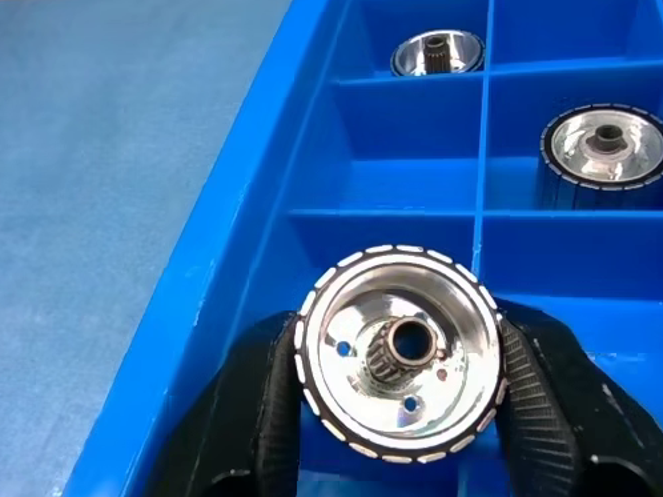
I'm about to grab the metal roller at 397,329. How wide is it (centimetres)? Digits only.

4

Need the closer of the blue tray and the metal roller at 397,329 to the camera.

metal roller

